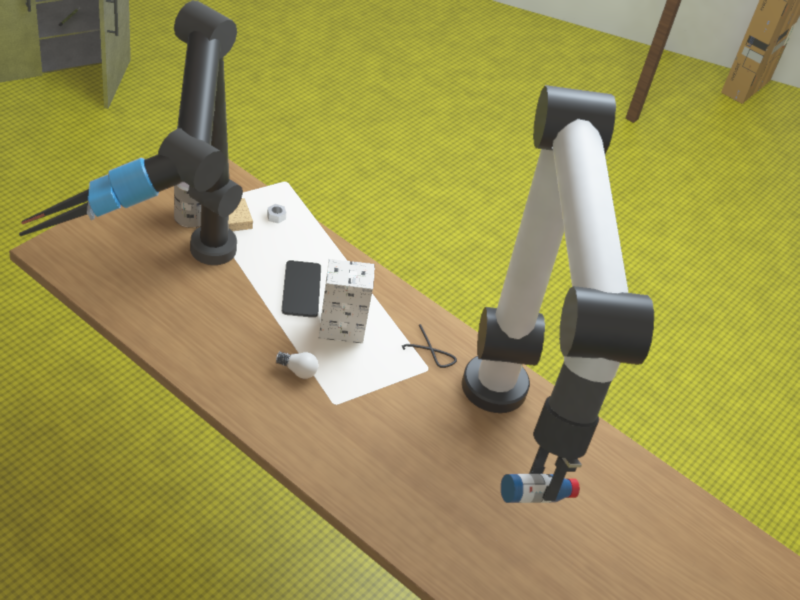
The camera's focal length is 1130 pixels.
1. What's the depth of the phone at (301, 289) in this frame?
233 cm.
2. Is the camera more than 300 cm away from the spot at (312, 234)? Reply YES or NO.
NO.
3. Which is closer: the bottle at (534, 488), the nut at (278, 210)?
The bottle.
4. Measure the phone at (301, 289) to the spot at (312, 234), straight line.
18 cm.
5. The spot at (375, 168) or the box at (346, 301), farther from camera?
The spot at (375, 168).
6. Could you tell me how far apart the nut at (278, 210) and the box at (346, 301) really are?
40 cm.
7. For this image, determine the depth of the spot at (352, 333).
224 cm.
